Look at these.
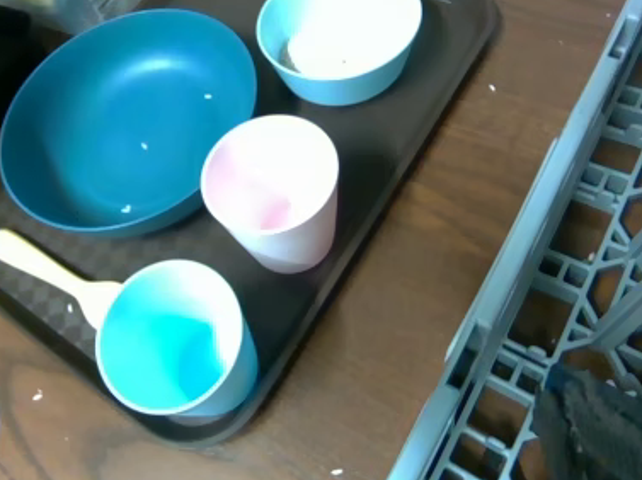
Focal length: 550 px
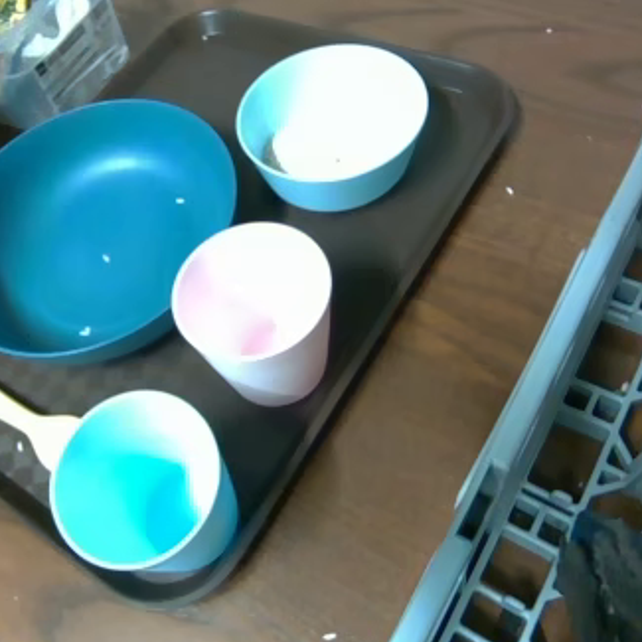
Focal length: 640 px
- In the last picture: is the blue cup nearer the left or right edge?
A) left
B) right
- A
